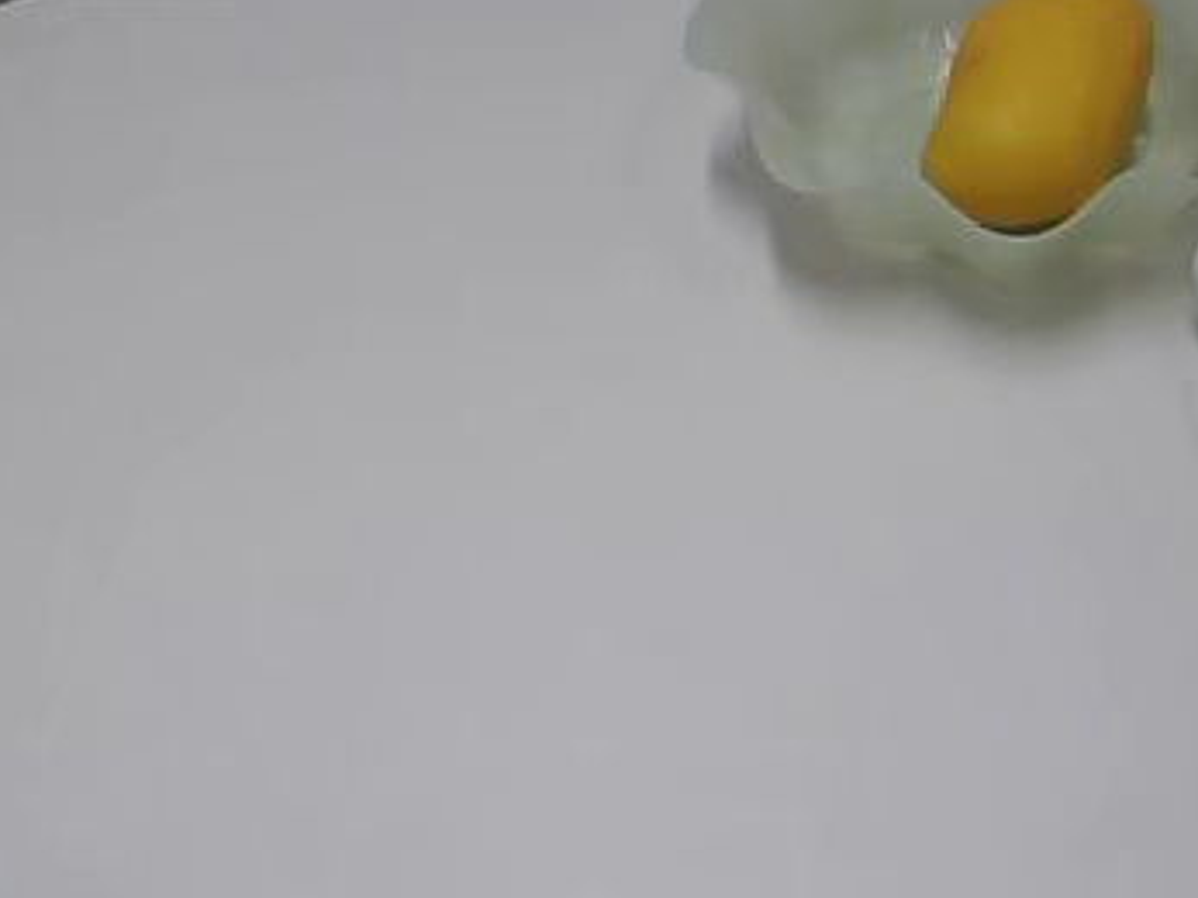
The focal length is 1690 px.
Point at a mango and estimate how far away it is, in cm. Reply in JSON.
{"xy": [1051, 70], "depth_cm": 54.6}
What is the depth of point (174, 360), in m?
0.538
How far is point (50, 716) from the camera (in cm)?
44.8
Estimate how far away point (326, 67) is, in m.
0.647
